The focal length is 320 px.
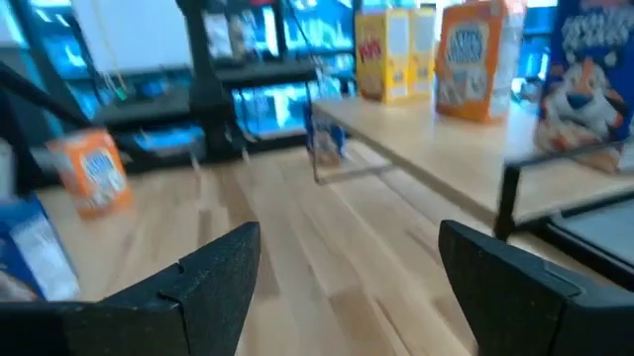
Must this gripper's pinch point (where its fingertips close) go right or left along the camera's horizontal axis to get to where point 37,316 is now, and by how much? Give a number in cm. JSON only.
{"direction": "left", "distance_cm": 4.2}

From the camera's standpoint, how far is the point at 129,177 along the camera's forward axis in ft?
2.204

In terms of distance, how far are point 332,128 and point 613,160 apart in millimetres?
464

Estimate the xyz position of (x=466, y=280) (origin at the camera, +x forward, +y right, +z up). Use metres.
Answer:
(0.089, 0.040, -0.028)

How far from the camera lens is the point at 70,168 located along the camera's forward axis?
0.482 meters

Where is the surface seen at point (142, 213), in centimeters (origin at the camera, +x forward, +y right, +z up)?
(52.6, -29.7, -5.7)

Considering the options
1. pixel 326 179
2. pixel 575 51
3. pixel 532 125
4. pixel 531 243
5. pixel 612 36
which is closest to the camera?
pixel 612 36

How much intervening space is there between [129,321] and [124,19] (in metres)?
3.353

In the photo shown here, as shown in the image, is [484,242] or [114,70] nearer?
[484,242]

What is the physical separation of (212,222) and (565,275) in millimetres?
470

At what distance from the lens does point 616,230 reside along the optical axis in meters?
0.382

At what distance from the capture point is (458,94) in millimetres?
359

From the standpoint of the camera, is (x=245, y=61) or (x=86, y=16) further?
(x=86, y=16)

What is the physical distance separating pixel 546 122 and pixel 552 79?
3.3 cm

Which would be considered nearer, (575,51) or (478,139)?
(575,51)

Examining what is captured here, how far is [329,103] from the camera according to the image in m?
0.501

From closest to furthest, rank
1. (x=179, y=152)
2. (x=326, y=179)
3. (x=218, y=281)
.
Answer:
1. (x=218, y=281)
2. (x=326, y=179)
3. (x=179, y=152)

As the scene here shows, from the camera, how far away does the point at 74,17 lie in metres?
2.585

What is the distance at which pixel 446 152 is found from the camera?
0.906 feet

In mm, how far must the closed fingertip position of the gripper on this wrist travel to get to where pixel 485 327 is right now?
46

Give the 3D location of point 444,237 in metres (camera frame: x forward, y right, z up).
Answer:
(0.102, 0.039, -0.019)

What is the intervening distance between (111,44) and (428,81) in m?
3.097

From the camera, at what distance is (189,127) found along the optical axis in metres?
1.023

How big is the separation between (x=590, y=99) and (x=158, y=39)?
3262 mm

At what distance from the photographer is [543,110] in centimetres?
26.2

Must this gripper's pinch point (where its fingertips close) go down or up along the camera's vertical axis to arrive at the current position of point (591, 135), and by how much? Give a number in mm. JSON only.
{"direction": "up", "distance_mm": 48}

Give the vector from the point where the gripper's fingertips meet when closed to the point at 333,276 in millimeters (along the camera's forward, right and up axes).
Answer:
(251, 1, -91)
